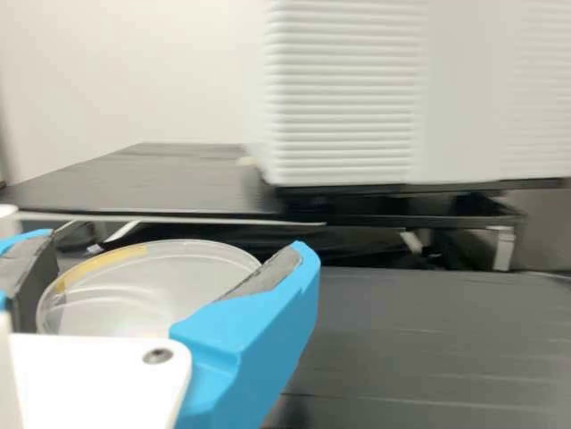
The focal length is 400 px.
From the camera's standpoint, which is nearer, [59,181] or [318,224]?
[318,224]

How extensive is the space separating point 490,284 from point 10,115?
132.8cm

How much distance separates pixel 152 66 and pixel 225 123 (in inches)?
9.68

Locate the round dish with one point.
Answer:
(161, 290)

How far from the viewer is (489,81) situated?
370mm

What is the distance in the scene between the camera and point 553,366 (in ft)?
0.657

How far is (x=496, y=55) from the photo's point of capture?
0.363m

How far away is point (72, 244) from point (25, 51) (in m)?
0.657

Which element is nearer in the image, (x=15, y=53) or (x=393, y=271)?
(x=393, y=271)

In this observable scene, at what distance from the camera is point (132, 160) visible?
0.783 meters

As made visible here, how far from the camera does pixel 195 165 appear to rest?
0.732 m

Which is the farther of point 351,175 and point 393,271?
point 351,175

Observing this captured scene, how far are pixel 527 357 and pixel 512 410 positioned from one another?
0.144ft

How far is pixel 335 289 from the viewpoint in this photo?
0.275m

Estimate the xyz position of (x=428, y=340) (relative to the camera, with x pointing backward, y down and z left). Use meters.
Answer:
(-0.221, 0.069, -0.079)

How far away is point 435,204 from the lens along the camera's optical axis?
1.613ft

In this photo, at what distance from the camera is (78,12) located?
107.1 centimetres

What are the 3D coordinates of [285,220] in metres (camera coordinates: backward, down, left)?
(-0.460, 0.007, -0.001)
